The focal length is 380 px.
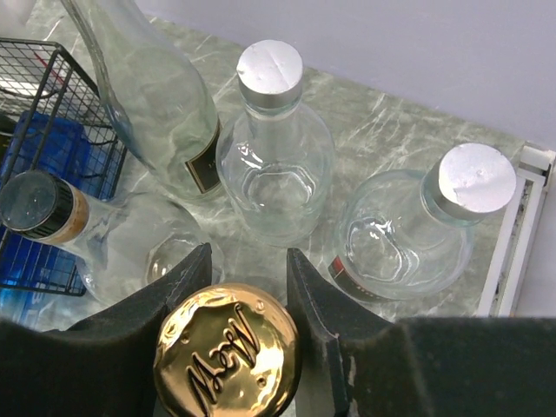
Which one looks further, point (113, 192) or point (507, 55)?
point (113, 192)

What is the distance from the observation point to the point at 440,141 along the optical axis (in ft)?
1.414

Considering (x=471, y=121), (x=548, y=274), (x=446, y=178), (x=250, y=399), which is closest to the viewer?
(x=250, y=399)

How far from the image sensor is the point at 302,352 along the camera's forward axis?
8.6 centimetres

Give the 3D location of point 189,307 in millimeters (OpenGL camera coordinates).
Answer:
(-20, -22, -82)

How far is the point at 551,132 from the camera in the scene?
1.338 feet

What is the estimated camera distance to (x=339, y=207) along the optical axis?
0.412 meters

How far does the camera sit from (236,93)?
45.4 centimetres

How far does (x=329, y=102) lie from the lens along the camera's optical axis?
447 mm

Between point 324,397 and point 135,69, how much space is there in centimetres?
22.7

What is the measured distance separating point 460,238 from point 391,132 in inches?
8.65

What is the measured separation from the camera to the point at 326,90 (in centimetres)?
45.2

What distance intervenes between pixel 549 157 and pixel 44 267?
1.808 feet

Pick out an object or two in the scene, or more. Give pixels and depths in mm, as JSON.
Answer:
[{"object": "embossed gold cap", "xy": [227, 356], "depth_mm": 81}]

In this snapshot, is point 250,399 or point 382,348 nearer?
point 382,348

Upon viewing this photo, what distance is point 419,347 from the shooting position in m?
0.033

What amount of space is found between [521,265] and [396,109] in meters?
0.217

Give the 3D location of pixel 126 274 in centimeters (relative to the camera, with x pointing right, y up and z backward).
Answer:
(-9.4, -4.1, -22.8)
